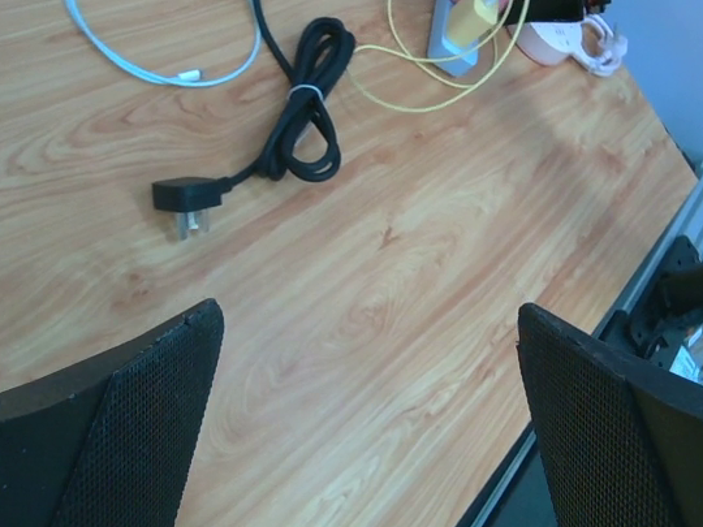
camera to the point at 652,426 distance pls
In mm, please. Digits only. 76
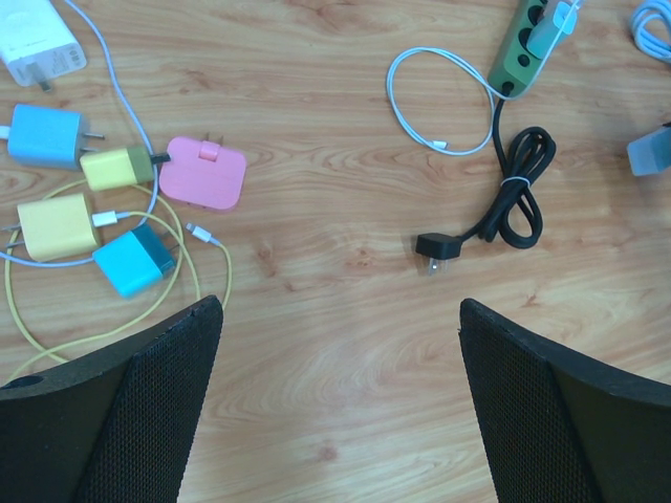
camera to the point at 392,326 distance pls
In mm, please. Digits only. 378
